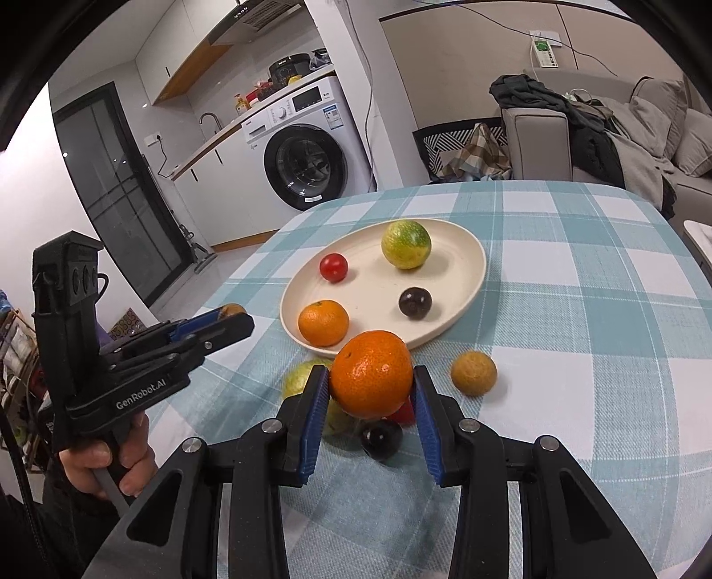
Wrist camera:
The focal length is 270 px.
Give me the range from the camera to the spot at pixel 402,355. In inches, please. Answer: Around 4.2 in.
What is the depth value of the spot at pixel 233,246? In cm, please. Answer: Around 213.5 cm.
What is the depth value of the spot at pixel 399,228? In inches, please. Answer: Around 9.6 in.
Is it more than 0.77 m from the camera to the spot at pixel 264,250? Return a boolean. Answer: False
